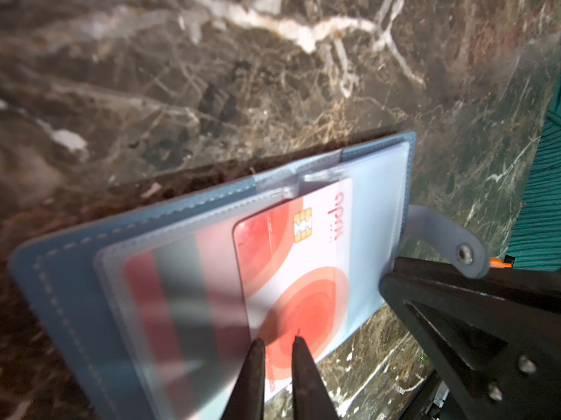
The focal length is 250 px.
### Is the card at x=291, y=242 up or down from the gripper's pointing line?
Up.

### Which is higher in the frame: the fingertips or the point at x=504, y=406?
The fingertips.

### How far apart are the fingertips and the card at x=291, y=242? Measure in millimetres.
41 millimetres.

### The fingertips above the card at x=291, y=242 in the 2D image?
No.

